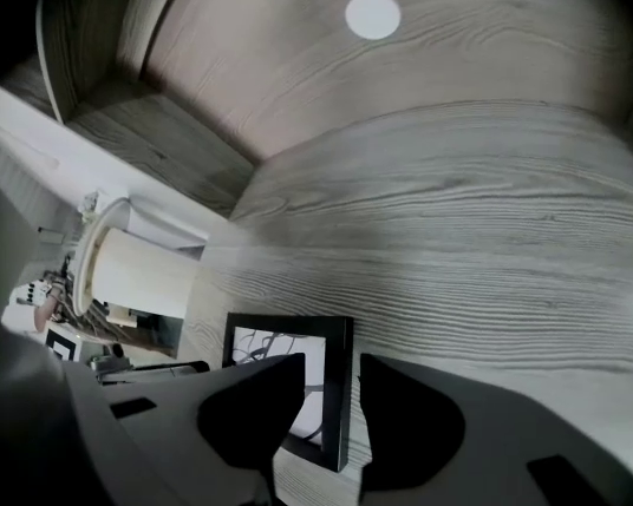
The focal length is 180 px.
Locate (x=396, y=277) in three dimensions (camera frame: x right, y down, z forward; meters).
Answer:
(0.055, 0.017, 0.115)

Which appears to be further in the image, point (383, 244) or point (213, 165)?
point (213, 165)

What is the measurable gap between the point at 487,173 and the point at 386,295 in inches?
4.98

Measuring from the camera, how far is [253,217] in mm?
263

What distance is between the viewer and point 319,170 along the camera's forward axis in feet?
0.695

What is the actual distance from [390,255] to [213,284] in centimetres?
26.8

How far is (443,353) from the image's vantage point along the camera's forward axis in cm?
7.9

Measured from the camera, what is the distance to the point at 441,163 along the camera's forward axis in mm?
124

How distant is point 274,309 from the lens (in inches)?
6.70

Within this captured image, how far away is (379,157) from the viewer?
6.51 inches

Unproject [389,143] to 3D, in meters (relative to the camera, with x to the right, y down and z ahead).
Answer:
(0.075, -0.119, 0.166)

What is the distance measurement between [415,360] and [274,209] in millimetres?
225

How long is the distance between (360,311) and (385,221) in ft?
0.244

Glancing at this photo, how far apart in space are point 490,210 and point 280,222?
207mm

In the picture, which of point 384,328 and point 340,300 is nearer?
point 384,328

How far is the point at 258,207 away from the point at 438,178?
9.33 inches

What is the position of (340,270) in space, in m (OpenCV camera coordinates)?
(0.020, 0.014, 0.143)

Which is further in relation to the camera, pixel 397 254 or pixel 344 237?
pixel 344 237

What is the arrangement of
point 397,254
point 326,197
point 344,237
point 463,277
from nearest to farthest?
point 463,277 → point 397,254 → point 344,237 → point 326,197

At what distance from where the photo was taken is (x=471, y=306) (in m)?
0.080

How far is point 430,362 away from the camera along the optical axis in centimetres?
8.1

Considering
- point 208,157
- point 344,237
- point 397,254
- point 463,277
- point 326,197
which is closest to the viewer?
point 463,277

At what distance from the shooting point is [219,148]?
0.285 meters
